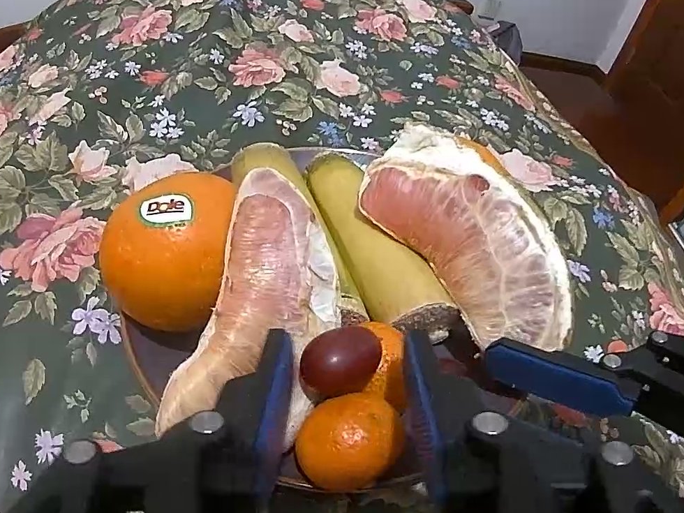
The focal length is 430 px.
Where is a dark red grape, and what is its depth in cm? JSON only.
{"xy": [340, 361], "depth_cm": 11.9}
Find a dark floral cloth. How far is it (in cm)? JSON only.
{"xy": [225, 63], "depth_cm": 31.6}
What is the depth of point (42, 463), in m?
0.114
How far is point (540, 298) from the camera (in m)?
0.154
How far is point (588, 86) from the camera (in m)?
1.912
